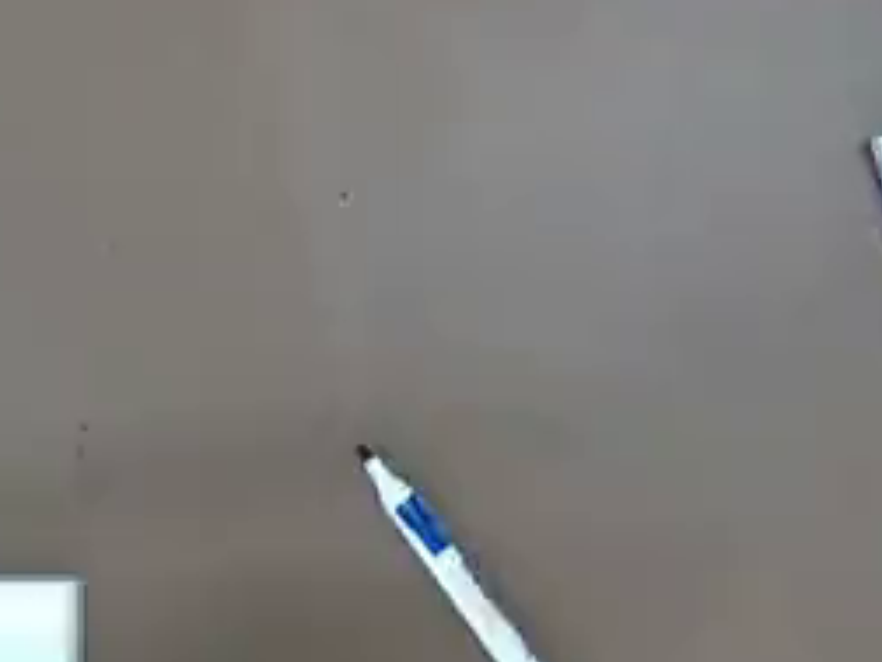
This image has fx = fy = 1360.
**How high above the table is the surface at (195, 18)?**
Its height is 0.0 centimetres.

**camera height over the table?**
It's 60.0 centimetres up.

